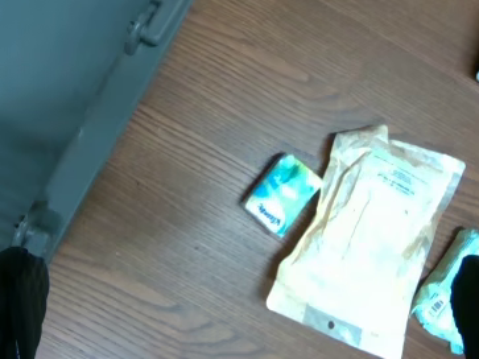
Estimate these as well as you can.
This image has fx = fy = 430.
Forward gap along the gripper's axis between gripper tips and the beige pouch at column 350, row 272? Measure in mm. 254mm
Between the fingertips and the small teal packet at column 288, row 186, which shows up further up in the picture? the small teal packet at column 288, row 186
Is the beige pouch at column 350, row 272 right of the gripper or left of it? right
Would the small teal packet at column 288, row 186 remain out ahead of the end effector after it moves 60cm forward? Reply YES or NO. NO
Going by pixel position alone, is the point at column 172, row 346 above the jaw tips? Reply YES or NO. NO
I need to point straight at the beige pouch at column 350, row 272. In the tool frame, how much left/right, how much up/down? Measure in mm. 108mm right and 257mm down
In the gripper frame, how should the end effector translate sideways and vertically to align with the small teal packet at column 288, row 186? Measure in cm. 4.5cm right and 18.0cm down
